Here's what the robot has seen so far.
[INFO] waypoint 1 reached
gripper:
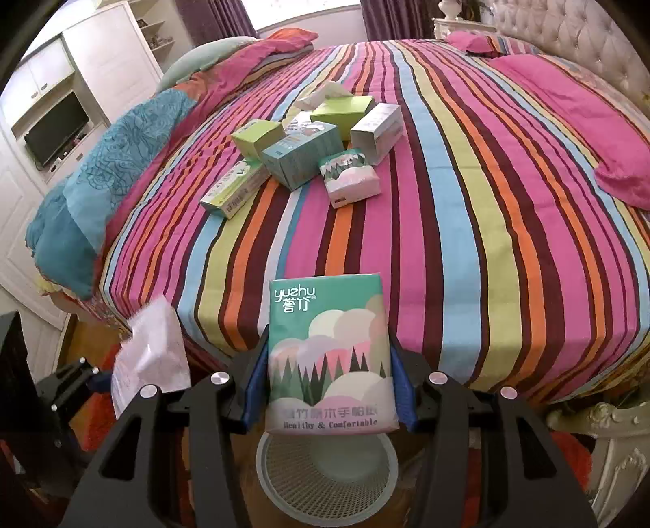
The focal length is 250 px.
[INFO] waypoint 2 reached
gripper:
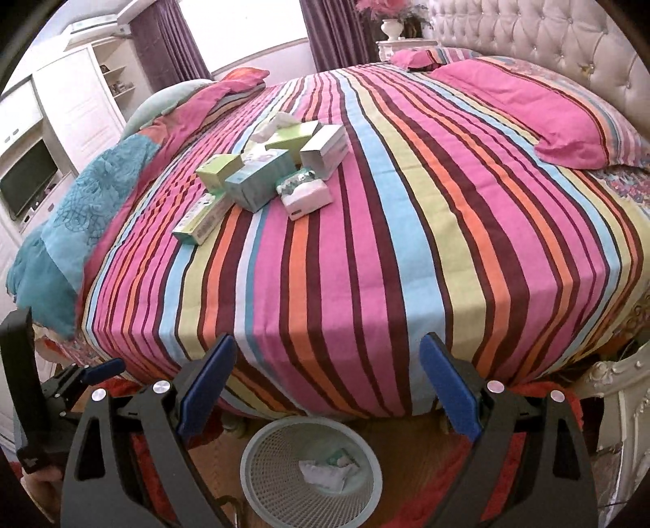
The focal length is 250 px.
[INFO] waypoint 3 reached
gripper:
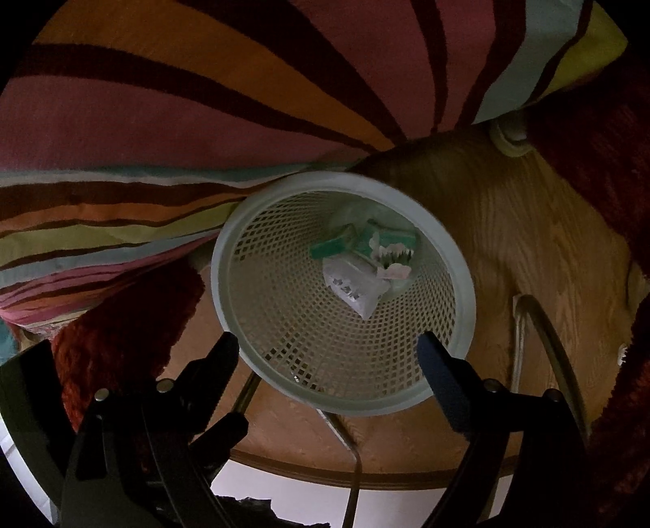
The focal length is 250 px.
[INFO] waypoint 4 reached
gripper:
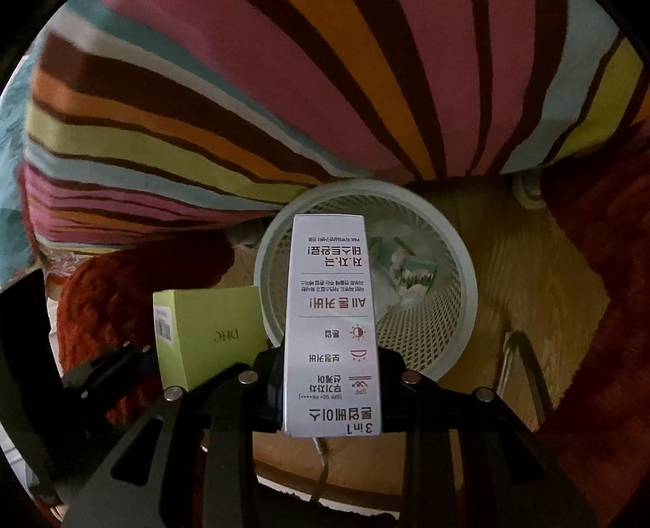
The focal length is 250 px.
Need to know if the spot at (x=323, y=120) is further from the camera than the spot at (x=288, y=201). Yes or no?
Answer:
No
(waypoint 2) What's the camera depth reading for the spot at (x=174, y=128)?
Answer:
67.5 cm
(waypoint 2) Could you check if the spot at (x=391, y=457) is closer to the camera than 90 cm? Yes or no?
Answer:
Yes
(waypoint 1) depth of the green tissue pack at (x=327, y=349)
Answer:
9.5 cm
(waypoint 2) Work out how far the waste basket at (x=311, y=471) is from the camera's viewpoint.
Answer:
43.5 cm
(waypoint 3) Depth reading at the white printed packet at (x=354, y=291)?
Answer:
37.8 cm
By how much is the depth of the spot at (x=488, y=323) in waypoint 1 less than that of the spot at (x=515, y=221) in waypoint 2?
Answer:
4.1 cm
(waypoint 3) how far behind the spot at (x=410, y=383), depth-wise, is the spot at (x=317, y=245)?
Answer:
13.9 cm
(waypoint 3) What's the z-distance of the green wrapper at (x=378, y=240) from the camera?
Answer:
37.8 cm
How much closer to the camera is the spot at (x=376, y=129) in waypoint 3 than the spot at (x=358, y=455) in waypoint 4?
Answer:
43.9 cm
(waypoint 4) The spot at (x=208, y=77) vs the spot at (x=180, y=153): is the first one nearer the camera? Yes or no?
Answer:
Yes
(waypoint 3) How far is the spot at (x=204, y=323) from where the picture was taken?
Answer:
65.9 cm
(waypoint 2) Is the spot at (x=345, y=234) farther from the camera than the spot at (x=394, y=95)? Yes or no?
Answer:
No
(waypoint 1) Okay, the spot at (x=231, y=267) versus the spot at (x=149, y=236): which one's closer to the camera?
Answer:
The spot at (x=231, y=267)
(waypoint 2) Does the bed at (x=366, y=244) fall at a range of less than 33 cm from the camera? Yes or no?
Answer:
Yes
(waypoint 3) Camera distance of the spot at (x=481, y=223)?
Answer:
33.6 cm
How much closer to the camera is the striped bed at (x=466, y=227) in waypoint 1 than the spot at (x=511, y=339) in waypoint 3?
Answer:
17.8 cm
